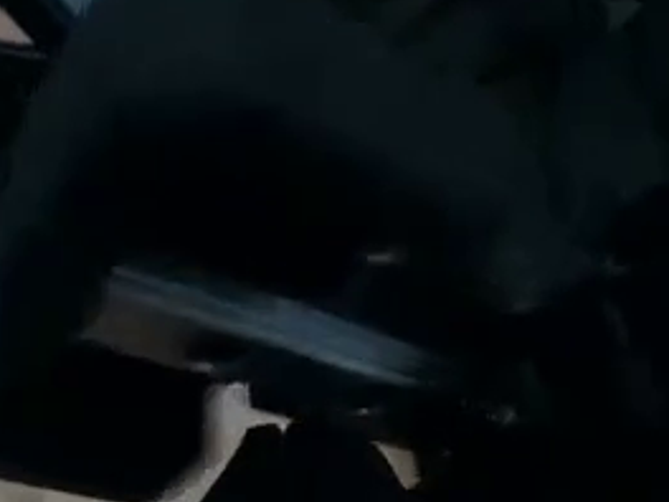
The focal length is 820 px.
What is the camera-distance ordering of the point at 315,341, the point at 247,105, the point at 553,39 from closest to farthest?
the point at 247,105 < the point at 315,341 < the point at 553,39

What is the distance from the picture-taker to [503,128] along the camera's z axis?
8.1 centimetres

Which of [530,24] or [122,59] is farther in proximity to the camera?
[530,24]

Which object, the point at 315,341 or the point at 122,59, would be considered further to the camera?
the point at 315,341

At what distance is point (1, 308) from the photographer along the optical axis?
7.3 cm

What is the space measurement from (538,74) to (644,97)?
1.8 centimetres

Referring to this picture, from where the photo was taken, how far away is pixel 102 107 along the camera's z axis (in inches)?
2.44

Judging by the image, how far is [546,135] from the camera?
0.408ft

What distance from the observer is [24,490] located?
9.90 inches

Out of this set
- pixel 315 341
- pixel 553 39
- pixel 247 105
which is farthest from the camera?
pixel 553 39

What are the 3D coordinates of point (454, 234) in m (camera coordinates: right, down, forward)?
(0.010, -0.001, 0.072)

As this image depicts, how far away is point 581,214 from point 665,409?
3.0cm

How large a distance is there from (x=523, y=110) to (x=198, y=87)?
0.081 m

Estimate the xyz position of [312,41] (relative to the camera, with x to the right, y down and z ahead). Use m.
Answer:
(-0.002, -0.017, 0.069)

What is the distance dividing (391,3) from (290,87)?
0.338ft

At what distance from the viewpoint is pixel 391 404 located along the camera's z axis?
101 millimetres

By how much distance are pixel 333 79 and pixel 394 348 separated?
3.7cm

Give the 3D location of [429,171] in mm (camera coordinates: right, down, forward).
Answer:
(7, -6, 69)

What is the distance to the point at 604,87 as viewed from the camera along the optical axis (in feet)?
0.417

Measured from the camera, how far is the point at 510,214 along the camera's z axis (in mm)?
74

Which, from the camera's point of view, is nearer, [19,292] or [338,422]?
[19,292]

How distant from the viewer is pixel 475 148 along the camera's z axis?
7.5 cm
